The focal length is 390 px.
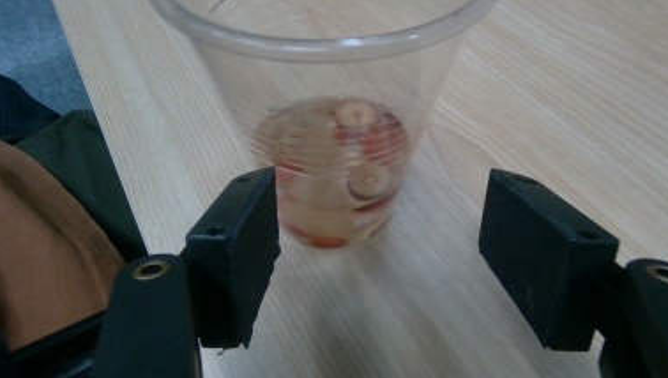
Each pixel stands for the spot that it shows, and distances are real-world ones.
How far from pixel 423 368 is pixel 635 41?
213 millimetres

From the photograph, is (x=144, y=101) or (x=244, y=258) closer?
(x=244, y=258)

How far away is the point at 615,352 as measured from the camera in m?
0.065

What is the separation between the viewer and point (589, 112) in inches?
6.95

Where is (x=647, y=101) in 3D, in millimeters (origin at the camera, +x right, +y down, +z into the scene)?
(152, -42, 180)

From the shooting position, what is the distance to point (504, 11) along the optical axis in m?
0.222

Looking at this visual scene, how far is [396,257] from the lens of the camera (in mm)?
139

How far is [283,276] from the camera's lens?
0.136 meters

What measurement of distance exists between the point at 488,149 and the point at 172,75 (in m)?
0.157

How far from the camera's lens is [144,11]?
22.5 centimetres

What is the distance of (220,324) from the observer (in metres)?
0.074

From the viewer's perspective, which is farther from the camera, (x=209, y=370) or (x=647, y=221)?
(x=647, y=221)

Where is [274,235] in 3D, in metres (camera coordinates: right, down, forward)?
(-0.014, 0.011, 0.094)

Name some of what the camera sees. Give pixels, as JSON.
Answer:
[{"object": "small clear plastic cup", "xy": [340, 101]}]

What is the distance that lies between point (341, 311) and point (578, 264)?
0.078 m

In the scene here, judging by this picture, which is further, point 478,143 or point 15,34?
point 15,34

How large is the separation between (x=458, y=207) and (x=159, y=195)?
0.388 feet

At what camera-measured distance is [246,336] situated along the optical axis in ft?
0.251
